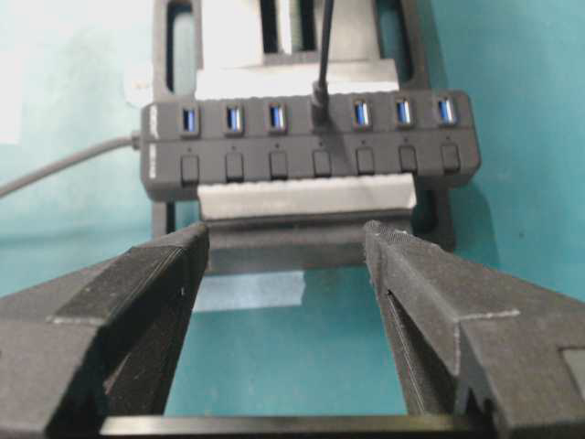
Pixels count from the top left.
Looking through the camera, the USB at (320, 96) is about 26.5 centimetres away.
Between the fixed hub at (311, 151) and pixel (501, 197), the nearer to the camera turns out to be the fixed hub at (311, 151).
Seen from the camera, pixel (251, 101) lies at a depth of 29.0 centimetres.
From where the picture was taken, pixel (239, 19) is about 33.7 centimetres away.
